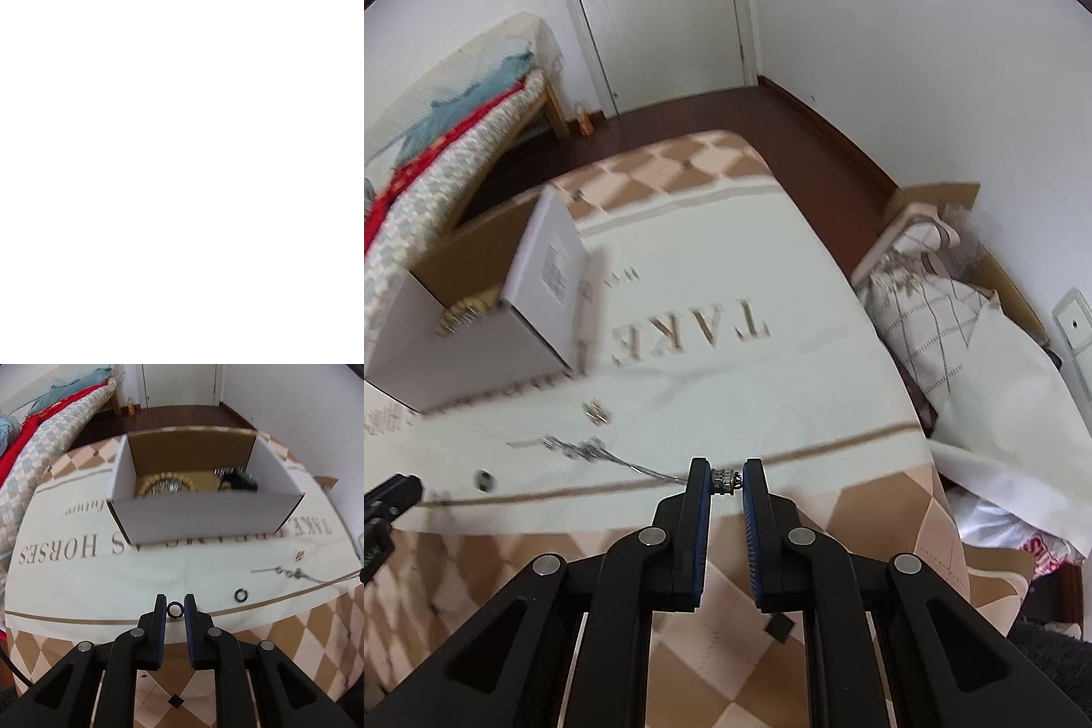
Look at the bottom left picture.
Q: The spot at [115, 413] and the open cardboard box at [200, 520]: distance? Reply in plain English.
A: From the spot at [115, 413] to the open cardboard box at [200, 520] it is 209 cm.
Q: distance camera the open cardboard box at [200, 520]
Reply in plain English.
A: The open cardboard box at [200, 520] is at a depth of 16 cm.
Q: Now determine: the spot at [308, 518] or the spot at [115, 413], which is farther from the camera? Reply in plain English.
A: Of the spot at [308, 518] and the spot at [115, 413], the one farther from the camera is the spot at [115, 413].
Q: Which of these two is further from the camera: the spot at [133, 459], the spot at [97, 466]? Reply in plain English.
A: As for the spot at [133, 459] and the spot at [97, 466], the farther away is the spot at [97, 466].
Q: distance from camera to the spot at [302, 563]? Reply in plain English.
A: Measured from the camera, the spot at [302, 563] is 17 cm away.
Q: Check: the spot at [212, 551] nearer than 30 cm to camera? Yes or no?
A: Yes
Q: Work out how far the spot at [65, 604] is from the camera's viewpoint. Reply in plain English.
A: In this image, the depth of the spot at [65, 604] is roughly 15 cm.
